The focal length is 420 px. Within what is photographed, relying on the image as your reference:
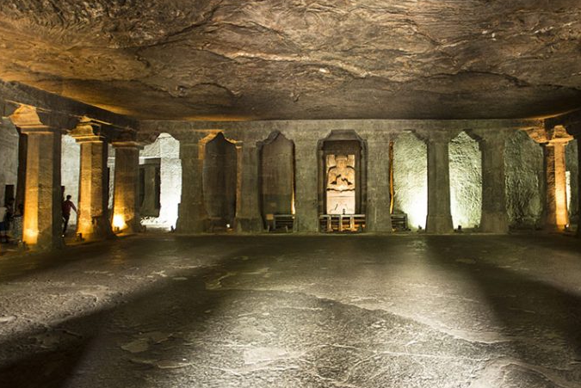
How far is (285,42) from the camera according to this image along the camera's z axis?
5.96 meters

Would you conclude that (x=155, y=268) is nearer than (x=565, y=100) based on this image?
Yes

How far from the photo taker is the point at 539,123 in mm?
11277

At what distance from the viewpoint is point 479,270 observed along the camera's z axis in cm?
613

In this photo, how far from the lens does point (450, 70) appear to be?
6.92 meters

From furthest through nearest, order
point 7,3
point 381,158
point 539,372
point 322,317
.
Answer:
point 381,158
point 7,3
point 322,317
point 539,372

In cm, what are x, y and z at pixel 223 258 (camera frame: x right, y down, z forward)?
(-120, 119, 802)

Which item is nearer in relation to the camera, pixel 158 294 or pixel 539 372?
pixel 539 372

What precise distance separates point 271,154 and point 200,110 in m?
6.49

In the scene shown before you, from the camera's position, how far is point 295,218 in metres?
12.8

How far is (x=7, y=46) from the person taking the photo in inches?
256

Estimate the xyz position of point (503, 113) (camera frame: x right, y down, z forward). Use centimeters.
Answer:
(586, -220, 1069)

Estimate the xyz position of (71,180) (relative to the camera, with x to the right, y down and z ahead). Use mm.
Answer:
(-9464, -648, 19767)

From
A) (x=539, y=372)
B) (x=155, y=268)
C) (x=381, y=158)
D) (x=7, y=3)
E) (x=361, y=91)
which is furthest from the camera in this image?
(x=381, y=158)

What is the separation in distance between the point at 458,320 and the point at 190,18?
4578 millimetres

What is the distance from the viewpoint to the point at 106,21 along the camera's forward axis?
17.7ft

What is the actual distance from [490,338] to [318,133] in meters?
9.67

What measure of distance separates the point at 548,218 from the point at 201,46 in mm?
10790

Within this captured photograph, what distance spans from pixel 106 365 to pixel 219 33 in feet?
13.8

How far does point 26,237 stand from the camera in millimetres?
10053

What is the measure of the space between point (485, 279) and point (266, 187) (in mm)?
12799

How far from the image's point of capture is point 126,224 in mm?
13246
